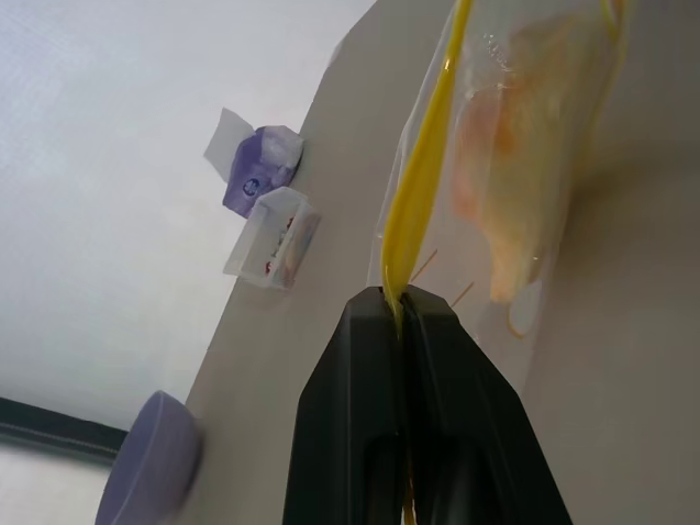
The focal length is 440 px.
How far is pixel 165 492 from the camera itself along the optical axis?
15.79 inches

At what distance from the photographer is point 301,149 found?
63.9 cm

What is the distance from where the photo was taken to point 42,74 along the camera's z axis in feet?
2.21

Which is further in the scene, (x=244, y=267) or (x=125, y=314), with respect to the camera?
(x=125, y=314)

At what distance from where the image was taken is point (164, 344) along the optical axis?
2.485ft

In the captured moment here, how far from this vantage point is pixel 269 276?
44.4cm

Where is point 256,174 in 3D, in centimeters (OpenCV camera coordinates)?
(-13.2, -12.5, 62.1)

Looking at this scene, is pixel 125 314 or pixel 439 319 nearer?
pixel 439 319

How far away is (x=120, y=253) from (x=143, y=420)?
348mm

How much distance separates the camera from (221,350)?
21.03 inches

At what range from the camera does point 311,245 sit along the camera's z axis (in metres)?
0.43

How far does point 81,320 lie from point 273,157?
1.373 feet

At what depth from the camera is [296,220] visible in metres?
0.46

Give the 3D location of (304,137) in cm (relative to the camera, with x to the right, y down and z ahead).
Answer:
(-6.8, -19.0, 66.6)

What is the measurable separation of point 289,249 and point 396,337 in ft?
1.26

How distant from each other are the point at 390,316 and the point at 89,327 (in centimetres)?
77.5
